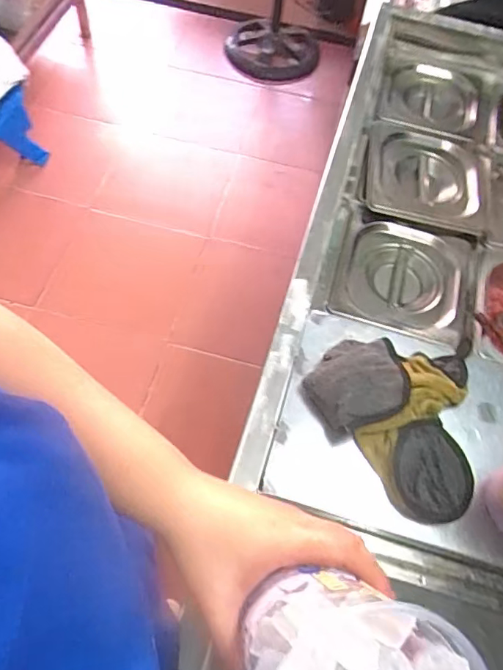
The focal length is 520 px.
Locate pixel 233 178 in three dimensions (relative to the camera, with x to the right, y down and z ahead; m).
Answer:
(-0.063, -0.553, 1.844)

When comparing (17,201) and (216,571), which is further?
(17,201)

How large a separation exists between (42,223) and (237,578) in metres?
1.715

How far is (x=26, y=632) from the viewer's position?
166 mm

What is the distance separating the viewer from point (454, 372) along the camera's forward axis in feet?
1.688

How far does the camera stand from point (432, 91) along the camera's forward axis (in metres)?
0.840

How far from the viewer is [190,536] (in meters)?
0.309

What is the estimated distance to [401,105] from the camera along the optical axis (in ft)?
2.645

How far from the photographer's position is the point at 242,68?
7.062ft

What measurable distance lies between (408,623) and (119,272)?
170.2cm

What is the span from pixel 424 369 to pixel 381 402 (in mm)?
71

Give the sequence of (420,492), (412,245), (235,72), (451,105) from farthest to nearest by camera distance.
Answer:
(235,72) > (451,105) > (412,245) > (420,492)

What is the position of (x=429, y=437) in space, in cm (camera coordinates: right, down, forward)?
(15.6, 9.1, 45.9)

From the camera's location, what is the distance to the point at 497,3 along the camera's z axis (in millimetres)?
876

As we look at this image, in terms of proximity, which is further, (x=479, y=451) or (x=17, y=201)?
(x=17, y=201)

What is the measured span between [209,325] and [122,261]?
1.232 ft

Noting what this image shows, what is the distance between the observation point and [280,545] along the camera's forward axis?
0.998 feet

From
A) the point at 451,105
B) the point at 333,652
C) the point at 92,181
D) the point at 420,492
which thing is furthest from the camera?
the point at 92,181

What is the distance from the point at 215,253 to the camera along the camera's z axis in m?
1.713

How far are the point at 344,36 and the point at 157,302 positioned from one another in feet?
4.721

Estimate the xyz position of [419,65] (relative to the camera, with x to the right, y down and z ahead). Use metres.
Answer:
(0.275, -0.440, 0.851)

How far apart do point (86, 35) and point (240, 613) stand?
223.1 cm

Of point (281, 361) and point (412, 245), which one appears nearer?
point (281, 361)
